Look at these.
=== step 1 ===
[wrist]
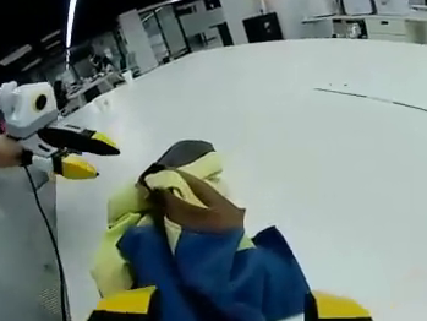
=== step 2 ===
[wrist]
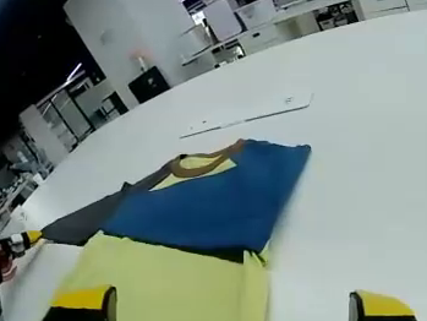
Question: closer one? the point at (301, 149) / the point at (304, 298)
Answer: The point at (304, 298).

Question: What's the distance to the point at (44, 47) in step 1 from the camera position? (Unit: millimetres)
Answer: 4556 millimeters.

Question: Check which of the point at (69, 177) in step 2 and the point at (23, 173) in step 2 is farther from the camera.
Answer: The point at (23, 173) in step 2.

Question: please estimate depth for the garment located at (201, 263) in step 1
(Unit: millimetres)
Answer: 173 millimeters.

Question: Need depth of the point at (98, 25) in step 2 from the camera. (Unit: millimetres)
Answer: 2662 millimeters.

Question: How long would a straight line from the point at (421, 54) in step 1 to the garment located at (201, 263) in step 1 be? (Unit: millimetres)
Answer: 842 millimeters.

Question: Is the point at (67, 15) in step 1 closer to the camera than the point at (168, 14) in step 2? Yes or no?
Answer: No.

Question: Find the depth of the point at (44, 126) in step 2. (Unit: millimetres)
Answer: 4955 millimeters.

